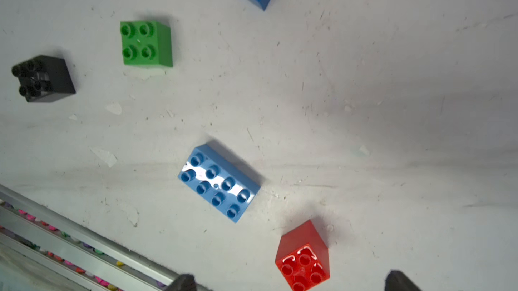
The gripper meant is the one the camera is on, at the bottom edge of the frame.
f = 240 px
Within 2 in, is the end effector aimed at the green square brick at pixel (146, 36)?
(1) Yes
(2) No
2
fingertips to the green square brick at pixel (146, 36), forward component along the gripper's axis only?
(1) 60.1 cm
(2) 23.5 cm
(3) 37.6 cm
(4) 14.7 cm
4
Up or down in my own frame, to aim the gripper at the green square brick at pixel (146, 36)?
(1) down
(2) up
2
